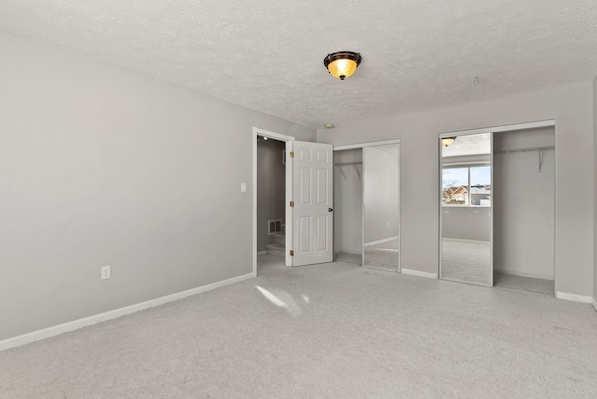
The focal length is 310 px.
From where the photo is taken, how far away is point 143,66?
3023mm

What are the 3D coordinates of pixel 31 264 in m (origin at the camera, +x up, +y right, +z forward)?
(-0.52, -2.13, 2.48)

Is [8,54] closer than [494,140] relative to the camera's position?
Yes

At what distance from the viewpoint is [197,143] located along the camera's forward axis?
374cm

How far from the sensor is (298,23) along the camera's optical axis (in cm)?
230

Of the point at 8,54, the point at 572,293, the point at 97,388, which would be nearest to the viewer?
the point at 97,388

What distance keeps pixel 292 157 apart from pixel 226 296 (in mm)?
2452

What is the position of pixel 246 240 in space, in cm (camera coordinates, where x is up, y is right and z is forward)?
(-58, -72, 438)

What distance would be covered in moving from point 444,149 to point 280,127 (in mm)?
2429

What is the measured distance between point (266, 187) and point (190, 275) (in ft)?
10.4

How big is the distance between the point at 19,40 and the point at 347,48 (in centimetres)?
260

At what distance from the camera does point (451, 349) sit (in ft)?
7.72

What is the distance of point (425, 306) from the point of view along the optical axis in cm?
328

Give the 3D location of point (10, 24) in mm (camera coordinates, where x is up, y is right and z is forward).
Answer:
(1275, -2096, 2290)

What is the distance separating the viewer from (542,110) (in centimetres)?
374

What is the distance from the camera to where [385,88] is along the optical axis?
363 cm

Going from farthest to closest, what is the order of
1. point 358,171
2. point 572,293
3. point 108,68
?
point 358,171 > point 572,293 > point 108,68

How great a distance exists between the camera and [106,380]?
1.93m

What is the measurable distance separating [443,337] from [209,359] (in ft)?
6.05

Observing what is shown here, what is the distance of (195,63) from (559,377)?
368 cm

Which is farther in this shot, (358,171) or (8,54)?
(358,171)

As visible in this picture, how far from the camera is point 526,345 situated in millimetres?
2421

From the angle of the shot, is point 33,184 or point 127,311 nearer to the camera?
point 33,184
